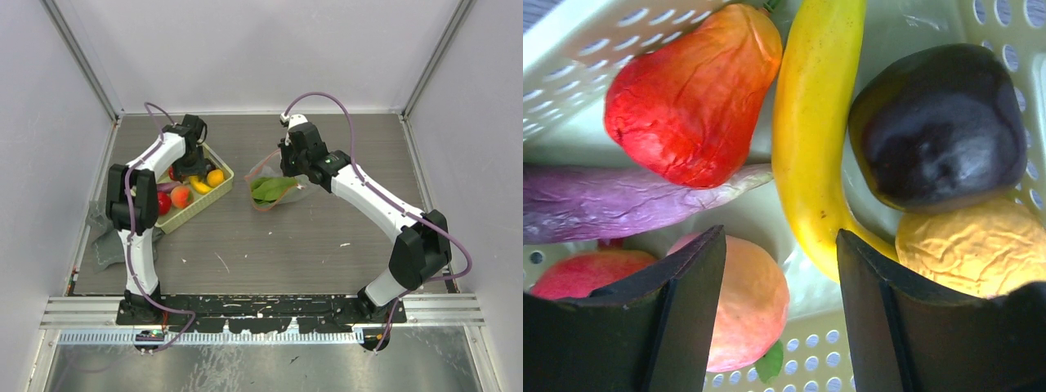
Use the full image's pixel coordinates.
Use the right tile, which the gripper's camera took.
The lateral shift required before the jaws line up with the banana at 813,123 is 1.3 centimeters to the right.
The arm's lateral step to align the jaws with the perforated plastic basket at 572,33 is 4.8 centimeters to the left.
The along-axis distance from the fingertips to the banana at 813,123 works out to 1.6 centimeters.
